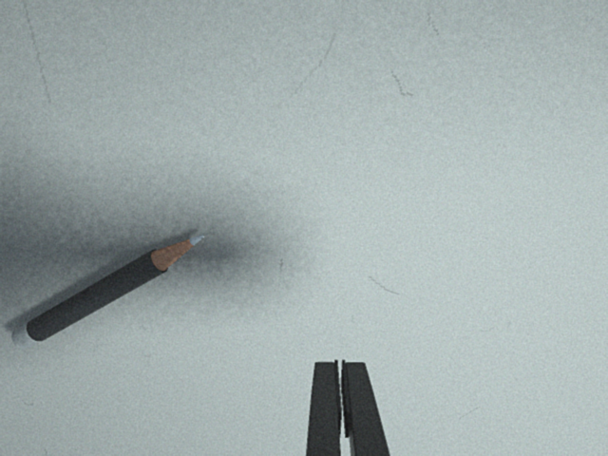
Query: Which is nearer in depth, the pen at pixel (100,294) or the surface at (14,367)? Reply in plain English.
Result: It's the pen at pixel (100,294).
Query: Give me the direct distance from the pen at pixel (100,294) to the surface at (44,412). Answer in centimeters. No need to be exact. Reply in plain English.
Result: Best guess: 9 centimetres.
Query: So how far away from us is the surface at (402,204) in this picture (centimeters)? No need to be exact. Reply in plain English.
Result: About 17 centimetres from the camera.
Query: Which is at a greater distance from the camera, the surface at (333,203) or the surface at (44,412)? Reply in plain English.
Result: The surface at (44,412) is more distant.
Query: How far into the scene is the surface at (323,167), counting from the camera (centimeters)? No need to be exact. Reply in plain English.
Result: The surface at (323,167) sits about 16 centimetres away.
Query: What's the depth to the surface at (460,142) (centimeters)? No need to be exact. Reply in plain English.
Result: It's roughly 16 centimetres from the lens.
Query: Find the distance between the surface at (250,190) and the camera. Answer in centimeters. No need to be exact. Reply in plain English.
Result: 16 centimetres, roughly.
